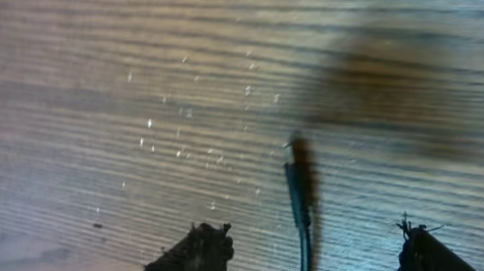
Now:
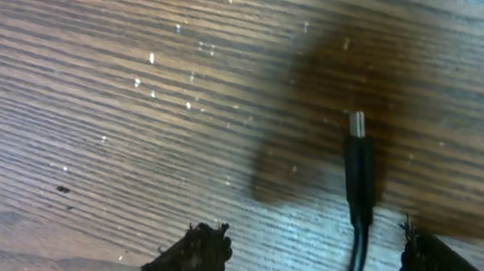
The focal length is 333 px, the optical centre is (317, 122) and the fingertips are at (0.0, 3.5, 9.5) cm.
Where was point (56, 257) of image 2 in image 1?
out of view
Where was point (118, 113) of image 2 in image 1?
[131, 165]
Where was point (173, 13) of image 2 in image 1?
[159, 91]
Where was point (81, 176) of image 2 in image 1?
[109, 215]
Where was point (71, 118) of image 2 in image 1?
[99, 173]
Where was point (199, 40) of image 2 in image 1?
[179, 107]
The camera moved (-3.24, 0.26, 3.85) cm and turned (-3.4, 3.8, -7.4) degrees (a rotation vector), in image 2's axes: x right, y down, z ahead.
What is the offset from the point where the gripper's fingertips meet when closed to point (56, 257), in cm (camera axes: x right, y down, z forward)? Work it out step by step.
Match in image 1: out of view, so can't triangulate
Depth ≈ 14.2 cm
Right of the camera ≈ -11.3 cm
Down from the camera ≈ 5.8 cm
Offset = (right, down, depth) - fingertips = (-11.3, 5.8, 14.2) - (0.0, 3.5, 9.5) = (-11.3, 2.3, 4.7) cm
Between the fingers? no
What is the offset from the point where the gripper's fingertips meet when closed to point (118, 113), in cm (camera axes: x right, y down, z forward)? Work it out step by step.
Match in image 1: (131, 165)
Lens distortion: small
Without the rotation = (131, 165) rotated by (3.4, -3.8, 7.4) degrees = (99, 120)
Shift in x = 99 - 118 = -19 px
Pixels from centre = 99 - 317 = -218 px
Depth = (focal length · move right - pixels from centre · move ahead) / shift = (333 · (-3.24) - (-218) · 3.85) / (-19) = (-1078.92 - (-839.3)) / (-19) = -239.62 / (-19) = 12.6 cm
Right of the camera = (x - centre x) · depth / focal length = (118 - 317) · 12.6 / 333 = -7.5 cm
Down from the camera = (y - centre y) · depth / focal length = (113 - 122) · 12.6 / 333 = -0.3 cm
Offset = (right, down, depth) - fingertips = (-7.5, -0.3, 12.6) - (0.0, 3.5, 9.5) = (-7.5, -3.8, 3.1) cm
Between the fingers? no
